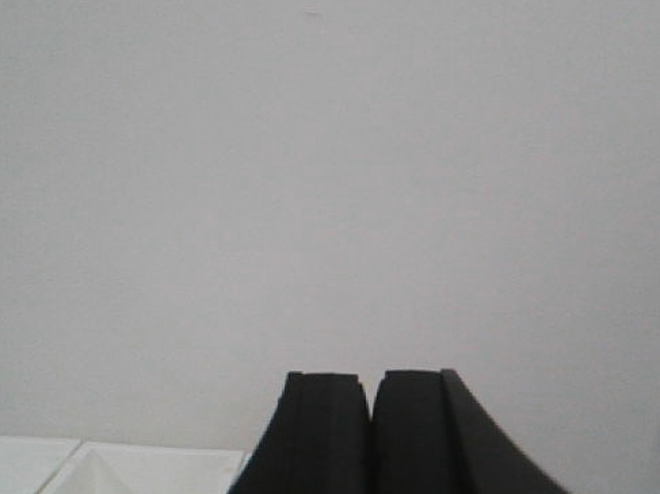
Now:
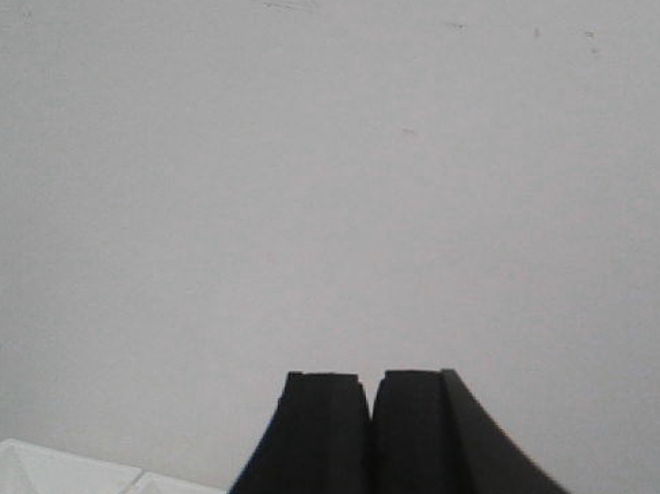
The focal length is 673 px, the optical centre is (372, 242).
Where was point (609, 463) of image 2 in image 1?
[585, 354]
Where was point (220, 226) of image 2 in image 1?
[118, 159]
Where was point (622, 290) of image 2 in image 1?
[578, 164]
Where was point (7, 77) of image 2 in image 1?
out of view
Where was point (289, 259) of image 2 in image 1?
[204, 185]
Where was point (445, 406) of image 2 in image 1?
on the gripper
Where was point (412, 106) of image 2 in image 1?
out of view
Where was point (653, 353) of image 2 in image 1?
[619, 229]
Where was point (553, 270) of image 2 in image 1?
[499, 153]
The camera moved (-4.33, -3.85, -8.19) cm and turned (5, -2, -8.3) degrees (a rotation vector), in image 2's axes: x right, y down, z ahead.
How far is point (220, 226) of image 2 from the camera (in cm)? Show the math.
Same point in image 1: (118, 159)
Lens distortion: small
Corrected for the turn = (118, 159) rotated by (-5, 2, 8.3) degrees = (157, 185)
Disparity in x = 157 - 220 = -63 px
Pixels from centre = 157 - 372 = -215 px
Depth = (focal length * move right - pixels from centre * move ahead) / disparity = (673 * (-4.33) - (-215) * (-8.19)) / (-63) = (-2914.09 - 1760.85) / (-63) = -4674.94 / (-63) = 74.2 cm
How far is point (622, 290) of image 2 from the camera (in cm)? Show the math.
Same point in image 1: (578, 164)
Lens distortion: small
Corrected for the turn = (578, 164) rotated by (-5, 2, 8.3) degrees = (608, 255)
Disparity in y = 255 - 290 = -35 px
Pixels from centre = 255 - 242 = 13 px
Depth = (focal length * move down - pixels from centre * move ahead) / disparity = (673 * (-3.85) - 13 * (-8.19)) / (-35) = (-2591.05 - (-106.47)) / (-35) = -2484.58 / (-35) = 71.0 cm
